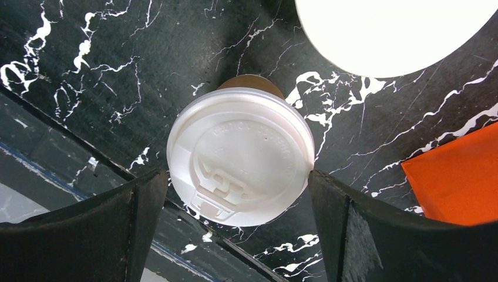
Prompt: how far is the hand from the orange block at the finger tips
Give it in metres.
Response: 0.189

